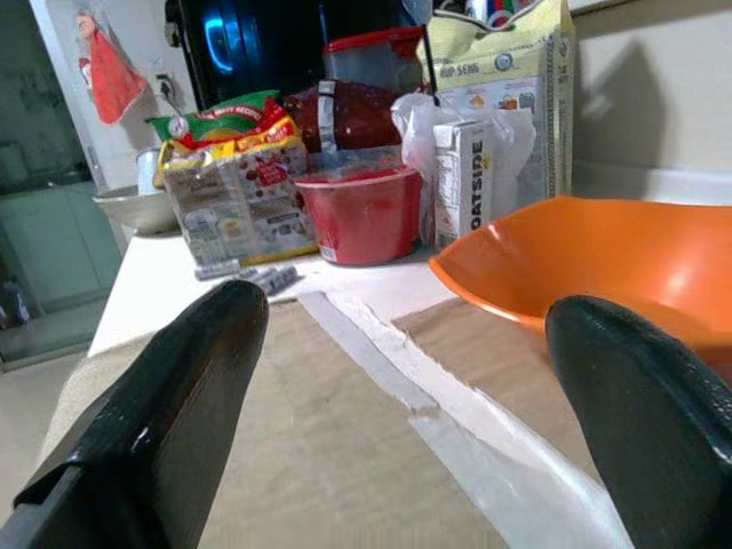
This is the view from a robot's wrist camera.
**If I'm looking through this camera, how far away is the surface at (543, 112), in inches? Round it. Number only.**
18

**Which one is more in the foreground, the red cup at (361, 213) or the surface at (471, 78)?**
red cup at (361, 213)

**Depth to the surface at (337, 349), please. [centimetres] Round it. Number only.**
30

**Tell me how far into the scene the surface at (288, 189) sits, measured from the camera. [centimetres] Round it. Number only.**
47

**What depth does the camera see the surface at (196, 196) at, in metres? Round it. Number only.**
0.46

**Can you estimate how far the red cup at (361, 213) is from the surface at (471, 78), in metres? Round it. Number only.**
0.20

